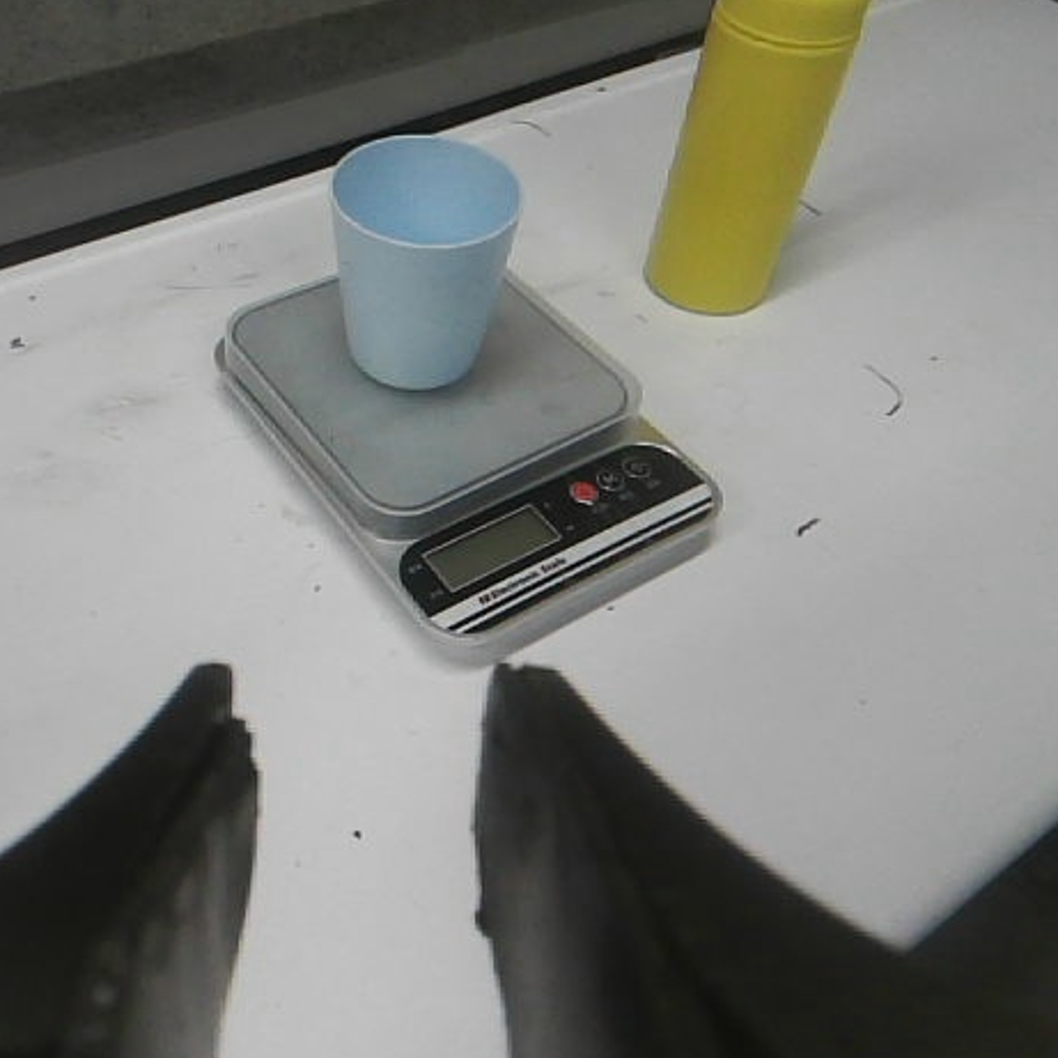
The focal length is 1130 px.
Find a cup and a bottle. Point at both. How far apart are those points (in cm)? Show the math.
Cup: at (425, 205), depth ≈ 46.4 cm
Bottle: at (781, 42), depth ≈ 47.8 cm
Difference in the image plane ≈ 16.5 cm
Depth difference = 47.8 - 46.4 = 1.4 cm
Distance = √(difference in the image plane² + depth difference²) = √(16.5² + 1.4²) = 16.6 cm
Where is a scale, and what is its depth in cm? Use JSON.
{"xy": [510, 496], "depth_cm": 45.7}
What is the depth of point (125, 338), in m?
0.55
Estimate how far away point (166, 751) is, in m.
0.09
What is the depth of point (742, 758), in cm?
40.6
